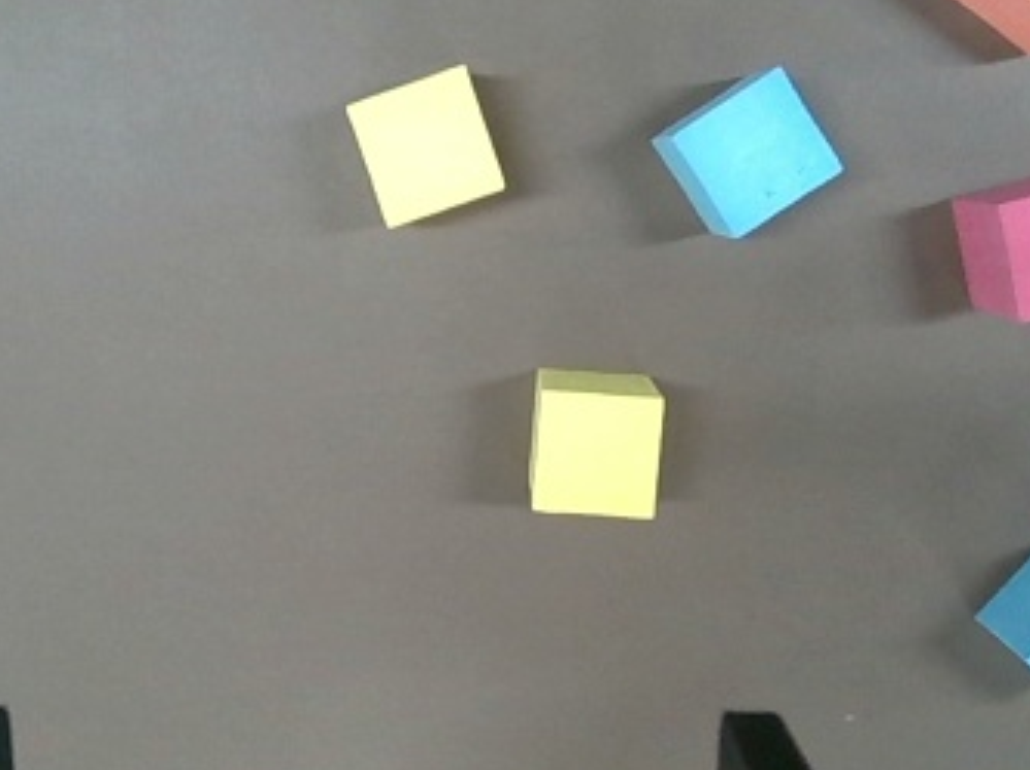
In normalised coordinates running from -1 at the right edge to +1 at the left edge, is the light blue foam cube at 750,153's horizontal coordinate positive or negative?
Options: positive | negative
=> negative
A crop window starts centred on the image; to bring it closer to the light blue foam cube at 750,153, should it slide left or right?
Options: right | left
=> right
